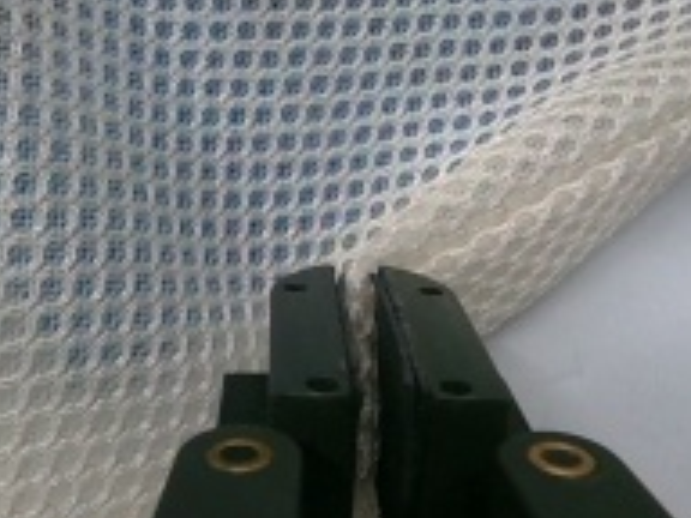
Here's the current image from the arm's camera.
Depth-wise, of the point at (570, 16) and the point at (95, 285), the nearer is the point at (95, 285).
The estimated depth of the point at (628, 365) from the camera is 6 inches.
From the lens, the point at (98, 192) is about 5 inches away.
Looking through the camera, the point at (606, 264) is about 6 inches away.
